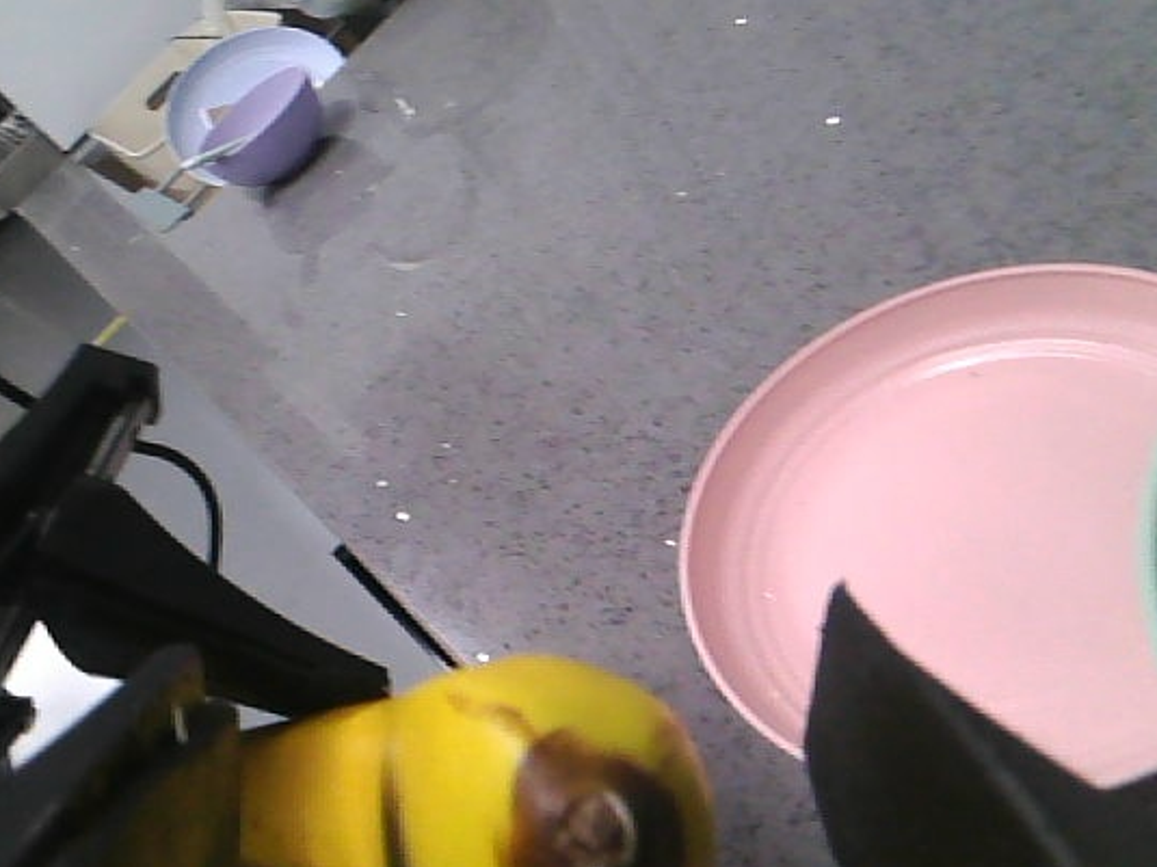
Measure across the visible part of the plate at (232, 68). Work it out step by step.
True size ≈ 20.0 cm
Edges: (166, 119), (321, 37)
Apparent size = √((321 - 166)² + (119 - 37)²) = 175 px
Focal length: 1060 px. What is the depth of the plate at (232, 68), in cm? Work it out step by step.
Distance from the camera = focal length · true size / apparent size = 1060 · 20.0 / 175 = 121.1 cm
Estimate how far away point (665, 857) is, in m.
0.097
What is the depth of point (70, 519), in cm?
21.1
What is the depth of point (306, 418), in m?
0.677
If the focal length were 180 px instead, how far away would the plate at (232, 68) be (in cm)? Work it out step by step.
Distance from the camera = focal length · true size / apparent size = 180 · 20.0 / 175 = 20.6 cm
